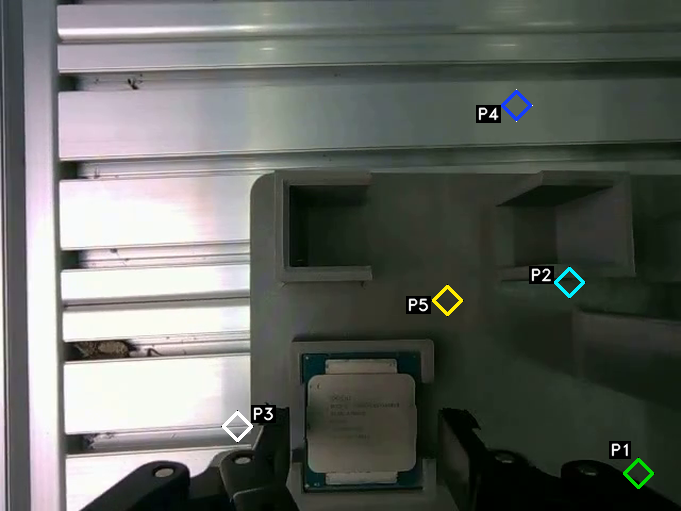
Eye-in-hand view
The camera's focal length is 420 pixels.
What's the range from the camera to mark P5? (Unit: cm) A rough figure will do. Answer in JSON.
{"estimate_cm": 18}
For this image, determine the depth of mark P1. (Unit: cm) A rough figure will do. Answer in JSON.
{"estimate_cm": 18}
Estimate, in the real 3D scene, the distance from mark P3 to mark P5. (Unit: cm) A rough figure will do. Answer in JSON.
{"estimate_cm": 11}
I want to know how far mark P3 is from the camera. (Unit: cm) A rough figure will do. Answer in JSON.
{"estimate_cm": 18}
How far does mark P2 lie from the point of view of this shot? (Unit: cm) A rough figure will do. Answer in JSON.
{"estimate_cm": 19}
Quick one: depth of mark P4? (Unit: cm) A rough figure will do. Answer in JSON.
{"estimate_cm": 19}
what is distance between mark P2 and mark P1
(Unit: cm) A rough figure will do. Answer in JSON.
{"estimate_cm": 9}
